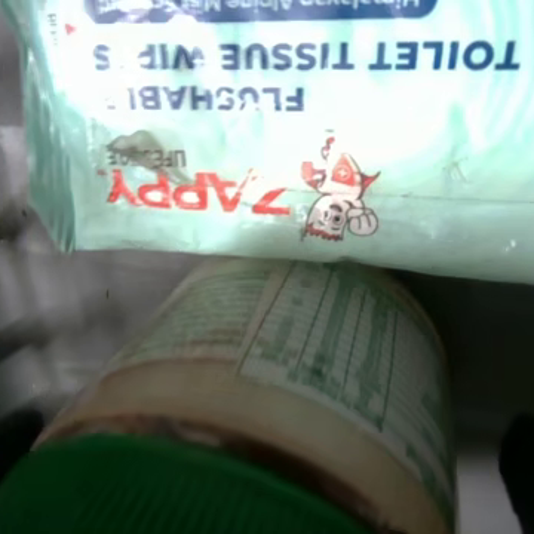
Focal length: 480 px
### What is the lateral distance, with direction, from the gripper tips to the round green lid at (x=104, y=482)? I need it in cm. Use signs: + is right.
-1.7

